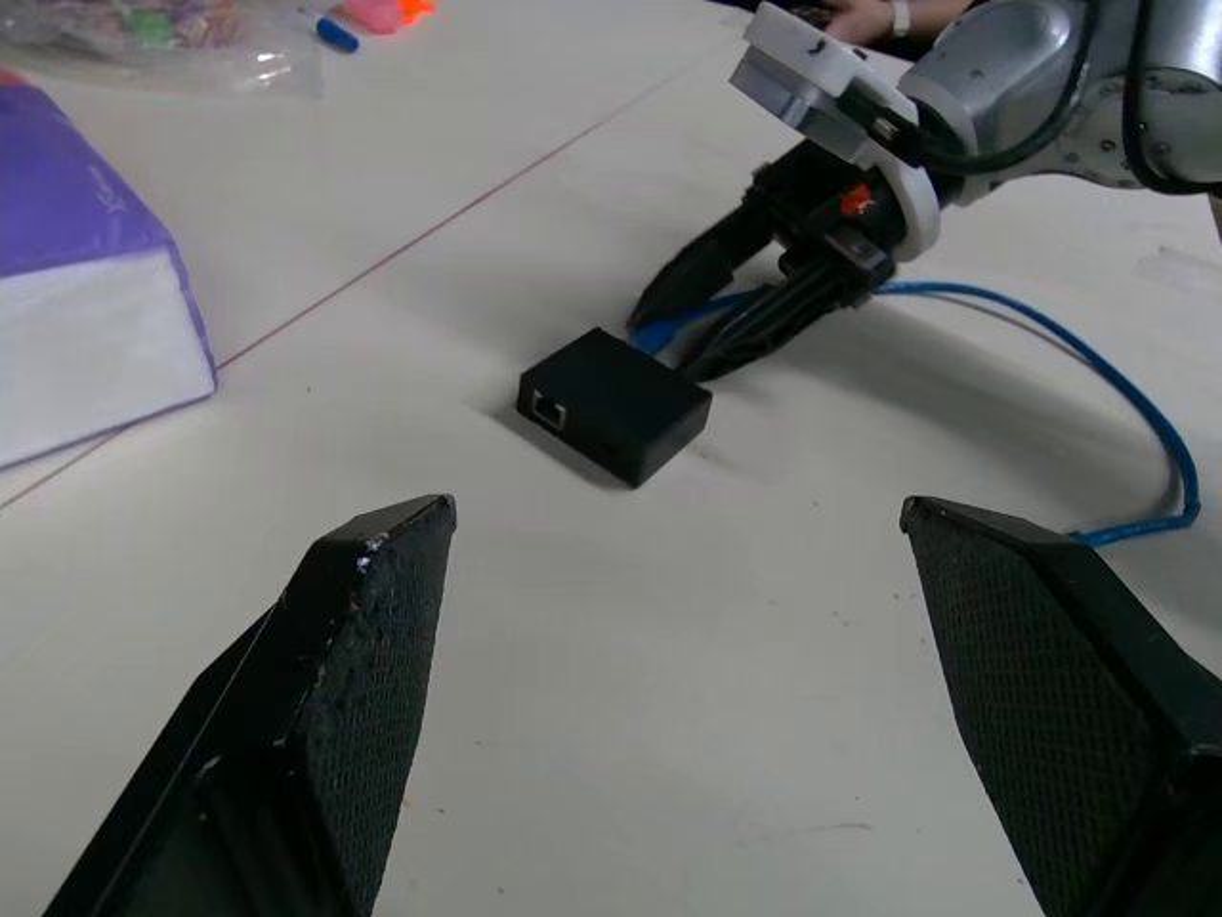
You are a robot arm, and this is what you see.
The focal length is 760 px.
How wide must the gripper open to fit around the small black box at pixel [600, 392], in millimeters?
56mm
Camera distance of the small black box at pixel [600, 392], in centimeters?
25.6cm
